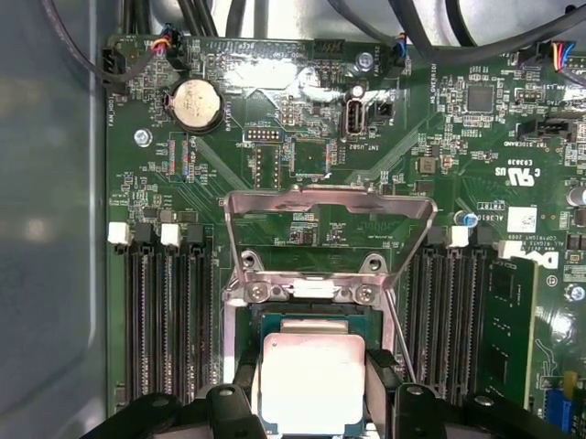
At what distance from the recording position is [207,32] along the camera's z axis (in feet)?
0.545

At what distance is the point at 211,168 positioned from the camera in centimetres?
15.9

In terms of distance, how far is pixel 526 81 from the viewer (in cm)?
16.0

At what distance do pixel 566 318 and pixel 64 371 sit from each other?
0.217m

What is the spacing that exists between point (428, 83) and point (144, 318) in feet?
0.536

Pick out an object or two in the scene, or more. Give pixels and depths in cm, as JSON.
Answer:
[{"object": "raised metal load plate", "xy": [330, 208], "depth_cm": 16.2}, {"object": "cpu", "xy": [311, 380], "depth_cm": 15.1}]

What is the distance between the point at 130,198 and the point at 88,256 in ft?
0.099

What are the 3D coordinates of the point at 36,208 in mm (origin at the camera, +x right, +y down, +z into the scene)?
(-85, -5, 119)

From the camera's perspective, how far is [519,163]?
162 mm

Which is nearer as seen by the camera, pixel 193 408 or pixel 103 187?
pixel 193 408

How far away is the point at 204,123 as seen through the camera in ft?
0.501

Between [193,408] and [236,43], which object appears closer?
[193,408]

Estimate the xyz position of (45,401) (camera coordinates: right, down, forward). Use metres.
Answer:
(-0.086, 0.062, 0.126)

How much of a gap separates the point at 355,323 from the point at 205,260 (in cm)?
7.1

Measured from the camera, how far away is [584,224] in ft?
0.537

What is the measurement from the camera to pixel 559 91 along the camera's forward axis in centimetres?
16.1

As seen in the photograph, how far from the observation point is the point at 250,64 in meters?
0.157
